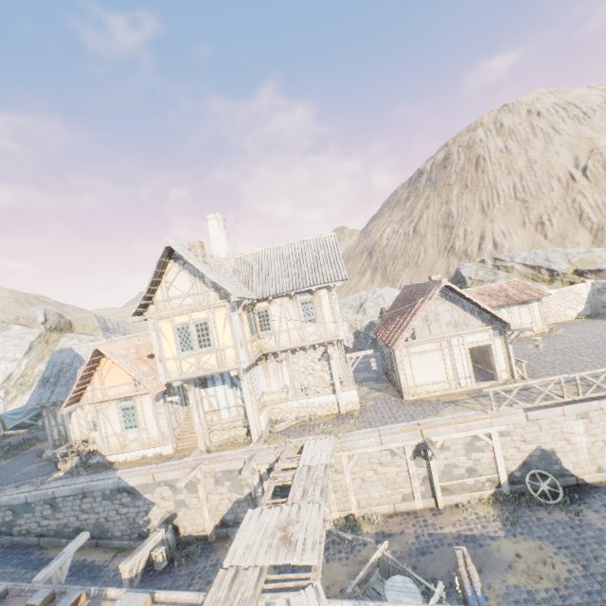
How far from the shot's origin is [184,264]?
1359 cm

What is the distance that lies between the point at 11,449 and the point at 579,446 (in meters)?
33.7

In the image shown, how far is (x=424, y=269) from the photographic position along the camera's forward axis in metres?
61.2

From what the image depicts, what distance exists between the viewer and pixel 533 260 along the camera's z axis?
3266cm

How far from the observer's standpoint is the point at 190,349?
539 inches

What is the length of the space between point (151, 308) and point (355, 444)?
1091 centimetres

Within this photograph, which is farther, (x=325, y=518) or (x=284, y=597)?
(x=325, y=518)

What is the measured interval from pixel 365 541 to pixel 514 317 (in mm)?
21269

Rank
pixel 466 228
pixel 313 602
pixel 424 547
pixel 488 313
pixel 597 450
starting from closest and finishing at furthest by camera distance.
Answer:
pixel 313 602 < pixel 424 547 < pixel 597 450 < pixel 488 313 < pixel 466 228

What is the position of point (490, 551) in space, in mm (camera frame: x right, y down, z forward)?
(6384, 8485, 10344)

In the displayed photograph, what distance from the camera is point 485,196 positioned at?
208ft

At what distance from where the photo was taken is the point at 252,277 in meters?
17.2

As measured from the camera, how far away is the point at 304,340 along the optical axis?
1641 cm

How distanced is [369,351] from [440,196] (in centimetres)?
7112

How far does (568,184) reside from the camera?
53625mm

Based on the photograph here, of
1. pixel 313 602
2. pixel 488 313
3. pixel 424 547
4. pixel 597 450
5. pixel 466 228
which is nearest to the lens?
pixel 313 602

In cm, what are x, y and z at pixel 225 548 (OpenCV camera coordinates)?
(-324, 1033, 1273)

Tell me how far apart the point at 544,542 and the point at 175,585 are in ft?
43.9

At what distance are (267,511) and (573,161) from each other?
78.9m

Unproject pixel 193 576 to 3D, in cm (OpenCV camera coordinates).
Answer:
(-426, 1064, 1180)

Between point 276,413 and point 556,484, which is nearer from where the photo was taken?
point 556,484

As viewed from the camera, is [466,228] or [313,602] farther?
[466,228]

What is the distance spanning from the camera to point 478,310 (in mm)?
15984
